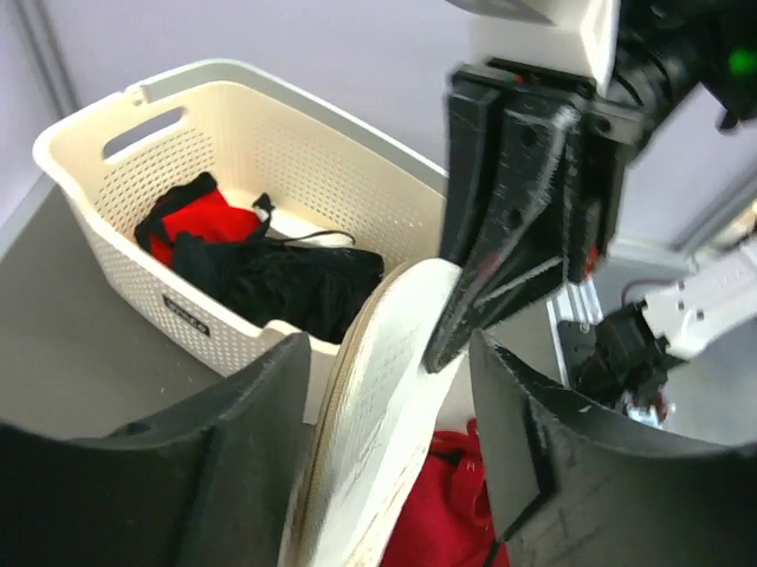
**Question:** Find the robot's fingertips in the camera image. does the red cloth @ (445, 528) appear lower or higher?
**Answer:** In the camera image, the red cloth @ (445, 528) appears lower than the robot's fingertips.

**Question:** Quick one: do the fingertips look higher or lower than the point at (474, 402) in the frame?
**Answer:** In the frame, the fingertips appear higher than the point at (474, 402).

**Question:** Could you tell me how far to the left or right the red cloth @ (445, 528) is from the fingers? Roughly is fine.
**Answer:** Approximately 6 cm to the right.

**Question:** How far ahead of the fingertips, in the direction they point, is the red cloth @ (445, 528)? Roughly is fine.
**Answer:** It's 3 cm.

